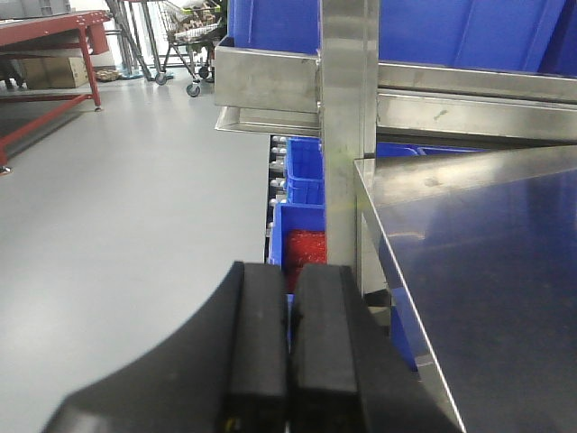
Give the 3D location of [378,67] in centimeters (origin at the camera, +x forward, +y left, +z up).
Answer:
(50.3, -11.3, 14.6)

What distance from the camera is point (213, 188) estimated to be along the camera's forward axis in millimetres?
2283

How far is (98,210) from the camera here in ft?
6.978

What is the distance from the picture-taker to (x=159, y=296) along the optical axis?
1544 mm

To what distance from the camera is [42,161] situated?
275.4 centimetres

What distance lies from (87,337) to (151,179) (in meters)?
1.158

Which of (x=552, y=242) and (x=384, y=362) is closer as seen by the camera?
(x=384, y=362)

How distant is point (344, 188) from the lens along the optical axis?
561 millimetres

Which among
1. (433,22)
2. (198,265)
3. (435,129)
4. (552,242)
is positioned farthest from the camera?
(198,265)

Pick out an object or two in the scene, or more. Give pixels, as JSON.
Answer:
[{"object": "red workbench", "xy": [54, 35]}]

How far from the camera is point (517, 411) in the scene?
0.232 m

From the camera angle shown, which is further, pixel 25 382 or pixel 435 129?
pixel 25 382

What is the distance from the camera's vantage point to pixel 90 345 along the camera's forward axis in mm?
1357

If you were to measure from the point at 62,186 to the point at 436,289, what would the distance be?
7.984ft

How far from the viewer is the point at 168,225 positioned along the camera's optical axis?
6.475 feet

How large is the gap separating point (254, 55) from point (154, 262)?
1.321 metres

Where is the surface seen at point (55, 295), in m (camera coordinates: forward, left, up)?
(1.577, 0.780, -0.347)

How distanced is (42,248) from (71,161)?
1.008 meters
